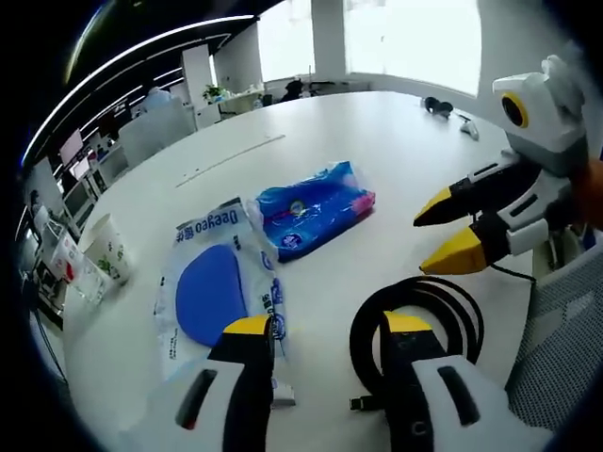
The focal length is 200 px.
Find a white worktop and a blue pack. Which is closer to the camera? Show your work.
White worktop: pixel (377, 151), depth ~ 36.4 cm
Blue pack: pixel (311, 212), depth ~ 22.2 cm
Compare the depths: 22.2 < 36.4
Closer to the camera: blue pack
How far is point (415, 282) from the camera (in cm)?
15.6
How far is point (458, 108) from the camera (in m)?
1.376
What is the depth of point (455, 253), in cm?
10.6
